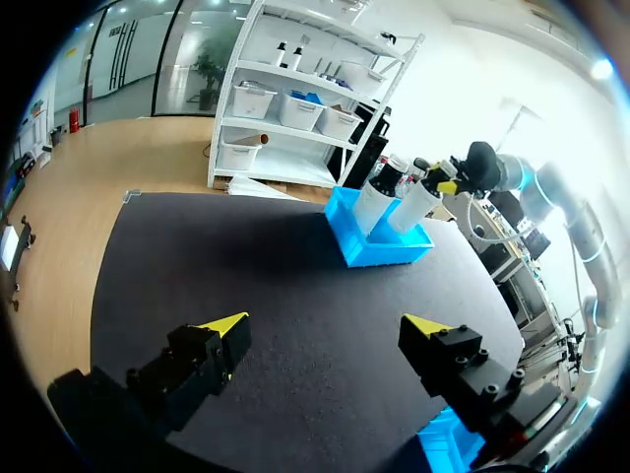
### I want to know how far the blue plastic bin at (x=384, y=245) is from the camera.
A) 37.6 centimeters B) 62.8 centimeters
A

